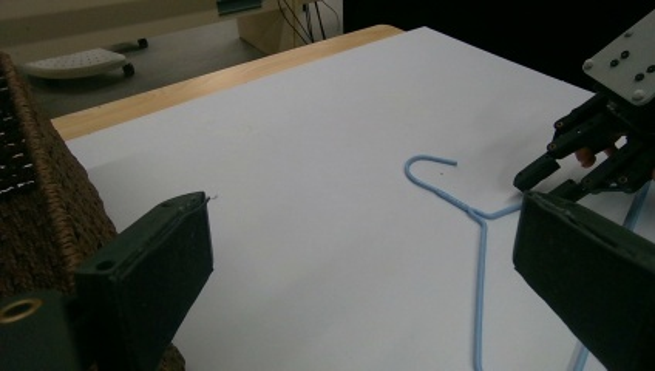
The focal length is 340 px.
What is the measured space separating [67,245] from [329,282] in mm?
172

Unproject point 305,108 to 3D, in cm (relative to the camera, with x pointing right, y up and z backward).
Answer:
(-2.9, 9.8, -42.7)

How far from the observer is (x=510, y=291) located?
0.840 ft

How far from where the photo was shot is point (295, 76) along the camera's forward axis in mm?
486

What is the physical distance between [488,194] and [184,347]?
0.962 ft

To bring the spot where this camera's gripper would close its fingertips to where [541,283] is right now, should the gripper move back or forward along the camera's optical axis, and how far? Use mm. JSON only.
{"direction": "back", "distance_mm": 30}

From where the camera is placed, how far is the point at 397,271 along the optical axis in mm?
265

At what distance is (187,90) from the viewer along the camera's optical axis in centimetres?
48.1

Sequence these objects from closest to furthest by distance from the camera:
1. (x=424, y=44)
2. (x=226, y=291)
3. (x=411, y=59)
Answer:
(x=226, y=291) → (x=411, y=59) → (x=424, y=44)

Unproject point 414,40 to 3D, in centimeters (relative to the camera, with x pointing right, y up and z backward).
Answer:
(15.6, 26.0, -60.1)

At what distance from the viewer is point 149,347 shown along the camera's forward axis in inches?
2.56

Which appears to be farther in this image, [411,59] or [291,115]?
[411,59]

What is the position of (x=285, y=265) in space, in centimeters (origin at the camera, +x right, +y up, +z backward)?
(-3.4, -6.3, -26.5)

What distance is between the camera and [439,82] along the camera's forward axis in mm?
490

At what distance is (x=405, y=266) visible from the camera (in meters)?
0.269

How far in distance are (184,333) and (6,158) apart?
223 millimetres

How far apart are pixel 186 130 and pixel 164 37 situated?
1893mm

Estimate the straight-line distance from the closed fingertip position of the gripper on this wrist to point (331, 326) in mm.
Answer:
148

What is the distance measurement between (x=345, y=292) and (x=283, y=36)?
5.317ft

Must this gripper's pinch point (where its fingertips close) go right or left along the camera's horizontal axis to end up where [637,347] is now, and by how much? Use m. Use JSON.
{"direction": "right", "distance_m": 0.046}

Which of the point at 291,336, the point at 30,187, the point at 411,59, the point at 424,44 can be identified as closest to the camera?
the point at 291,336

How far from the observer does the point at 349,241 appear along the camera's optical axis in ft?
0.930

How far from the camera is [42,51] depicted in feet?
3.506

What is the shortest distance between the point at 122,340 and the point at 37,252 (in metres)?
0.276

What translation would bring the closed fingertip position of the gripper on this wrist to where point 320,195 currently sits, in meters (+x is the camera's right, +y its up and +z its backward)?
(-0.016, -0.002, -0.207)

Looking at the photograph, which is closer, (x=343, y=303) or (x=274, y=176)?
(x=343, y=303)

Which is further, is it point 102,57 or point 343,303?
point 102,57
